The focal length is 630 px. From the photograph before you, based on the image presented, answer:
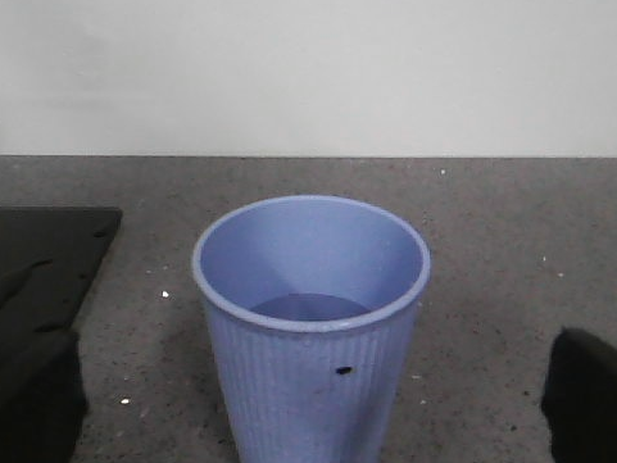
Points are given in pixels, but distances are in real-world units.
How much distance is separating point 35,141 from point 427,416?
40.6 centimetres

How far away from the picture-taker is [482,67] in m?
0.521

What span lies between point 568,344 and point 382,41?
43.8cm

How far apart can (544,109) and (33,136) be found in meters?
0.438

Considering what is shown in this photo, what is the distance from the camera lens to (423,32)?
503mm

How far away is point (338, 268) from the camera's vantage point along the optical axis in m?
0.265

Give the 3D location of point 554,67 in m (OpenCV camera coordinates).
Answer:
(0.209, -0.139, 0.525)

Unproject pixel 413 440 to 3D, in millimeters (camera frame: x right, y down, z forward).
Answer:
(47, 93, 284)

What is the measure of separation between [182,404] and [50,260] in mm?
147

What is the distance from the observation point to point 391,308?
0.195 metres

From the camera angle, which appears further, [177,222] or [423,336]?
[177,222]

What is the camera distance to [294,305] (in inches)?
10.55

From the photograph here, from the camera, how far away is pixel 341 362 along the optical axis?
0.196 meters

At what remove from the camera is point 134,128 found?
53.4 centimetres

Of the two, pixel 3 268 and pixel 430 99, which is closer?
pixel 3 268

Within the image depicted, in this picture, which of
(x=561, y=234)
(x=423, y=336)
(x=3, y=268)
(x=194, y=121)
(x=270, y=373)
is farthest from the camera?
(x=194, y=121)

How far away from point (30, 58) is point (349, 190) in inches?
10.66

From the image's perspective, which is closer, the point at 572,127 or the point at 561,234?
the point at 561,234

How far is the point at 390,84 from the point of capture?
524 millimetres

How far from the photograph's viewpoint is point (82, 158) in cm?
52.7

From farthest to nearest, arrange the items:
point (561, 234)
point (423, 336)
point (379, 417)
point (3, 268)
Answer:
point (561, 234) > point (3, 268) > point (423, 336) > point (379, 417)

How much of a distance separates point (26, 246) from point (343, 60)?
0.907 feet

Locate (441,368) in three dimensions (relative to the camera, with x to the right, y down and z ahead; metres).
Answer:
(0.068, 0.070, 0.322)
